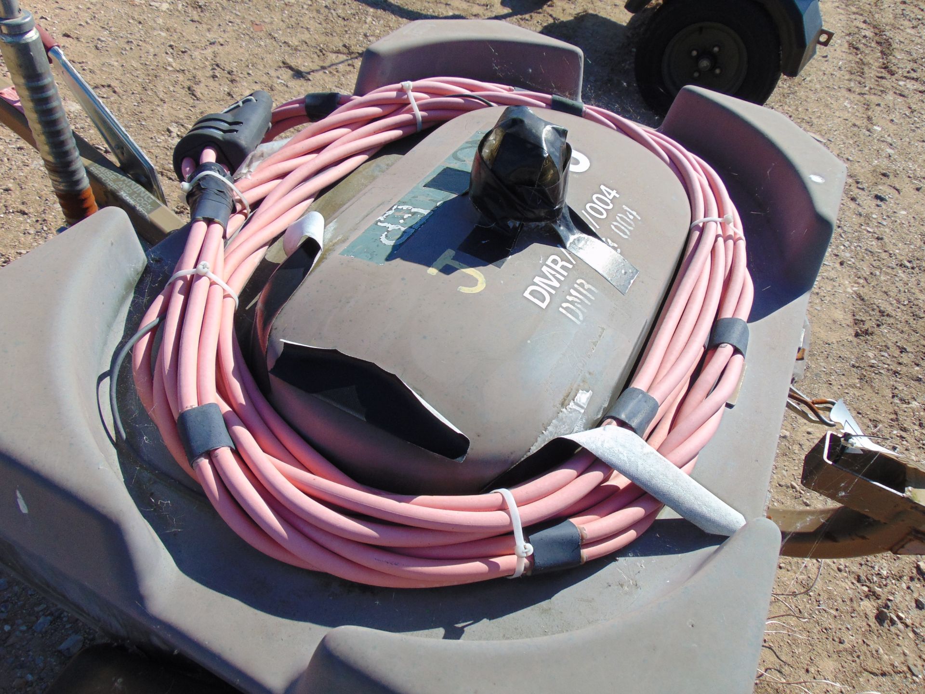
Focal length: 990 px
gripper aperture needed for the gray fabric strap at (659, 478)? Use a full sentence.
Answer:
The gray fabric strap at (659, 478) is approximately 41 millimetres in width.
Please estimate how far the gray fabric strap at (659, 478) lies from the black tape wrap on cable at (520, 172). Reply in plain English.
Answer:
Straight-line distance, the gray fabric strap at (659, 478) to the black tape wrap on cable at (520, 172): 385 millimetres.
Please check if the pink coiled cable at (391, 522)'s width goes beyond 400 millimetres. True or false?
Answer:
True
